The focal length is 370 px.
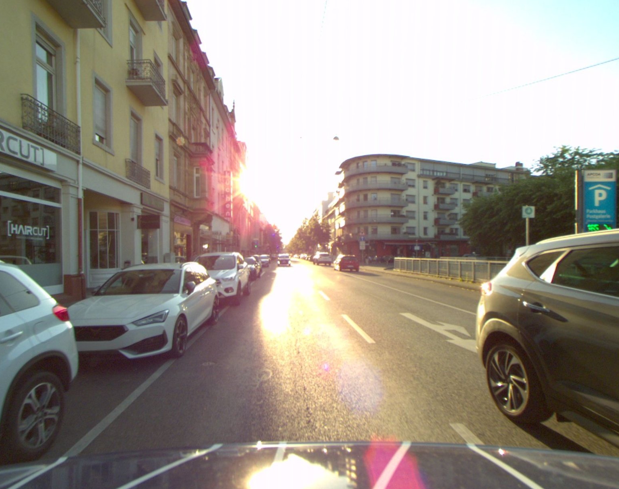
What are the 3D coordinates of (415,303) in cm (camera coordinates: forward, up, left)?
(1214, -193, -340)

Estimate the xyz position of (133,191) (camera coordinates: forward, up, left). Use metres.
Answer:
(15.09, 2.21, 7.50)

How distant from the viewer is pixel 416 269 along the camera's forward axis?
83.5ft

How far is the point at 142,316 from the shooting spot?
16.6ft

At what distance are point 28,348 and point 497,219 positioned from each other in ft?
114

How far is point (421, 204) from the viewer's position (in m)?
67.2

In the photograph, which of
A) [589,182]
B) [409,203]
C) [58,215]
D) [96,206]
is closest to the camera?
[58,215]

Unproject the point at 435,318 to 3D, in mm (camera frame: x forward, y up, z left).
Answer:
(9241, -1850, -3071)

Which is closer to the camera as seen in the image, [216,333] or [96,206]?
[216,333]

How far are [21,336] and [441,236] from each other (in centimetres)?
6974

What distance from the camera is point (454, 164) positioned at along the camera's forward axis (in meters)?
71.1

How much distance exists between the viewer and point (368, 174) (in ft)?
210

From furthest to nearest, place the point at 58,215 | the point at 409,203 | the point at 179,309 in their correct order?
the point at 409,203
the point at 58,215
the point at 179,309

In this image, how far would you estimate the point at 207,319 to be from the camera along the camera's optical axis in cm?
741

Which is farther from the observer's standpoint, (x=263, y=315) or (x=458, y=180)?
(x=458, y=180)

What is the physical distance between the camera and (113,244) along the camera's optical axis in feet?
52.3

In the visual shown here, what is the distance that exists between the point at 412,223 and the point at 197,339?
62.4 meters

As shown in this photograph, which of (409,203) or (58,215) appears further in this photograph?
(409,203)

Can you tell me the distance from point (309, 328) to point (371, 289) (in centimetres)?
884

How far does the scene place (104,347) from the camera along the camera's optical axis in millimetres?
4708

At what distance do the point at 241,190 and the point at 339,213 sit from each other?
26.6 m

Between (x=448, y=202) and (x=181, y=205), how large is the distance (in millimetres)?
58625

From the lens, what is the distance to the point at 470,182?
73324 millimetres
